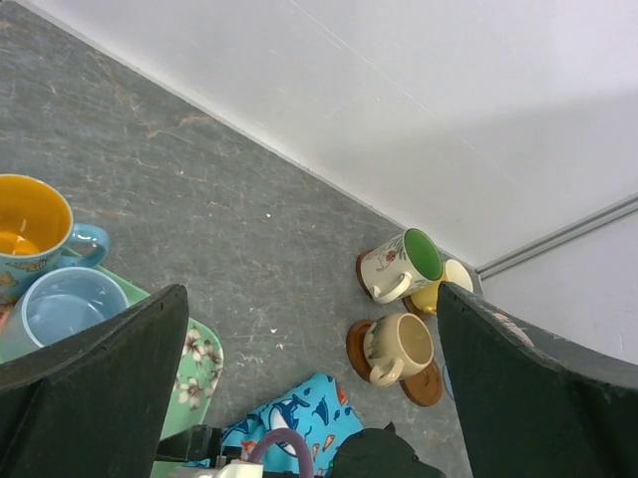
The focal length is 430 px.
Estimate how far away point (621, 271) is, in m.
0.884
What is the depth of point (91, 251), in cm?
44.4
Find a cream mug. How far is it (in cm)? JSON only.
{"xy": [398, 339], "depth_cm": 64.4}
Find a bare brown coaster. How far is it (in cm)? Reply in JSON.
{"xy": [360, 328], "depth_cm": 72.7}
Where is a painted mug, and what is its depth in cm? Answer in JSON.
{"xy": [14, 228], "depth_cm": 43.4}
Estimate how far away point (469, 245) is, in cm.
107.6
